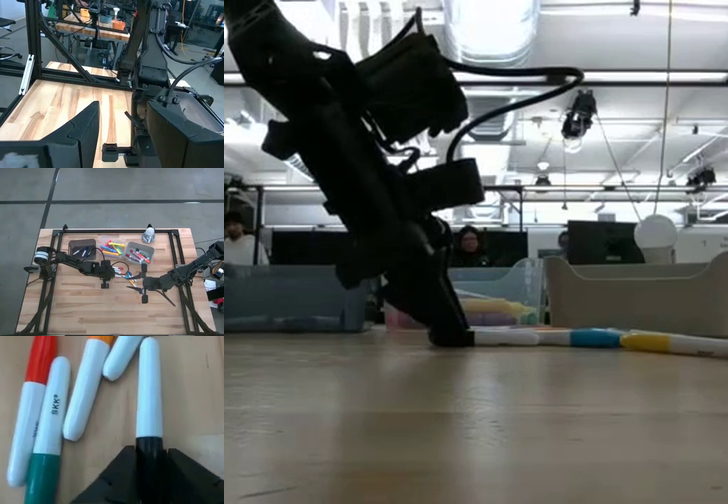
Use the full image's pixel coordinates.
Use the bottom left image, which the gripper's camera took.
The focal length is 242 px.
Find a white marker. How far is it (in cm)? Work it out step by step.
Pixel: (148, 377)
Edge pixels: (136, 434), (162, 433)
Size in the image = √((162 − 136)² + (434 − 433)²) = 26 px
Actual size ≈ 1.1 cm
Depth = focal length × actual size ÷ size in the image = 242 × 1.1 ÷ 26 = 10.2 cm
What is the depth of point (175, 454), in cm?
9.7
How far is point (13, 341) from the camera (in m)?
0.135
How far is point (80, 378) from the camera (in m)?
0.114
